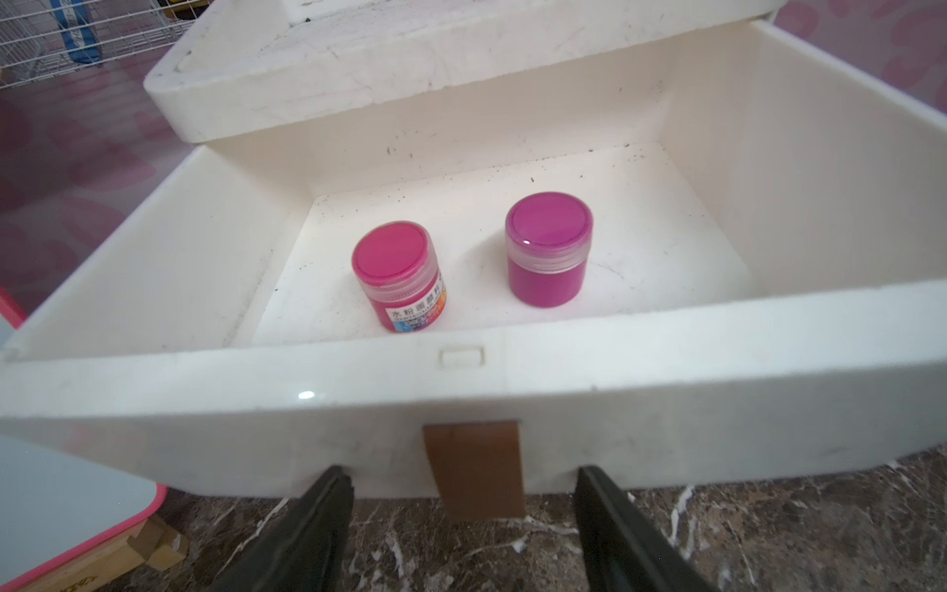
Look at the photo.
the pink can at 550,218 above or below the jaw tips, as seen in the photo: above
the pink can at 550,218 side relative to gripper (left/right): right
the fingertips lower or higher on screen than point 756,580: higher
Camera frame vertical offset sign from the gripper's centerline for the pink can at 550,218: up
